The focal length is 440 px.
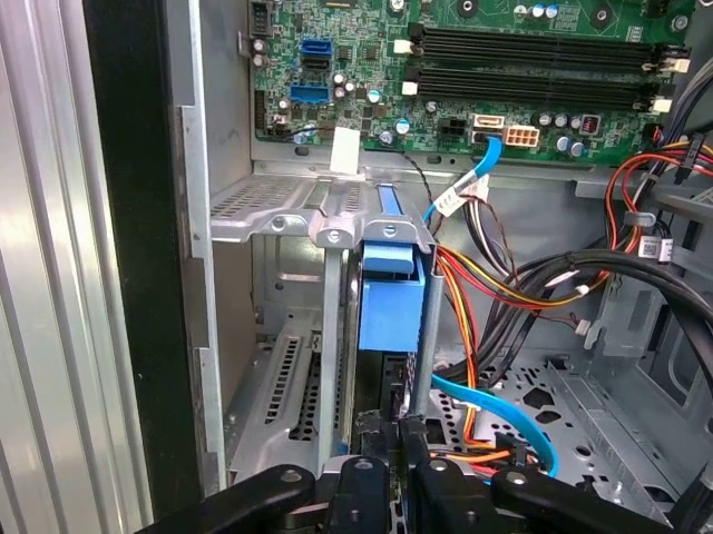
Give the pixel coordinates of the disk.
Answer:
[390,300]

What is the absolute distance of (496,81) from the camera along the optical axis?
10.12 inches

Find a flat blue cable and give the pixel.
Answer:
(489, 405)

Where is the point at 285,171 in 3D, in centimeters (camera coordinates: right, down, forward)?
(-4.6, -6.6, 29.0)

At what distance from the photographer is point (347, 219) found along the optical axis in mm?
162

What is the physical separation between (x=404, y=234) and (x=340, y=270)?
0.091 feet

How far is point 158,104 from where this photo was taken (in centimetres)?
11.8

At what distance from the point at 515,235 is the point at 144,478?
261 mm

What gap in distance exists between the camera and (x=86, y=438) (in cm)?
14.3

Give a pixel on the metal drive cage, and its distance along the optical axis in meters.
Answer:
(279,213), 0.149 meters

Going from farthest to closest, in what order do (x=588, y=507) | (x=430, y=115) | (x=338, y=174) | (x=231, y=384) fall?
(x=338, y=174) → (x=430, y=115) → (x=231, y=384) → (x=588, y=507)

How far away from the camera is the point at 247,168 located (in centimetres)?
27.8

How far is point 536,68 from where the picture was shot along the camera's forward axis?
0.837 feet

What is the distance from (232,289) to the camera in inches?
10.00

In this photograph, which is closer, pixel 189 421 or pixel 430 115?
pixel 189 421

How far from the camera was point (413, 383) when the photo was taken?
0.177m

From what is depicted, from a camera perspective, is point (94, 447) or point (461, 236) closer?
point (94, 447)

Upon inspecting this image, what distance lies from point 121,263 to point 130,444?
0.068 m

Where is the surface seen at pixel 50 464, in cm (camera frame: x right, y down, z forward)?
(-9.5, 6.0, 13.5)

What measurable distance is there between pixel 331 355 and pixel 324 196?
0.087m
